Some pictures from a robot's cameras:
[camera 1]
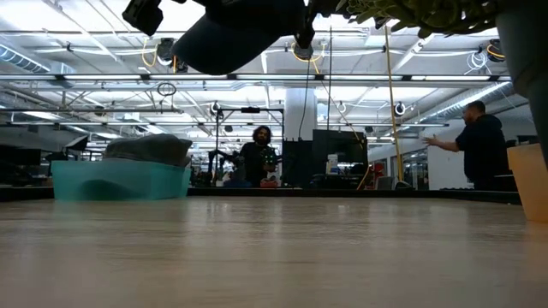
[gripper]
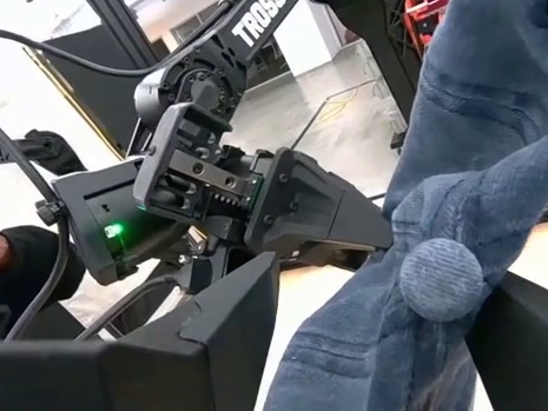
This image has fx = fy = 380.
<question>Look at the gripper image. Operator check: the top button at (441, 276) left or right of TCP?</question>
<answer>right</answer>
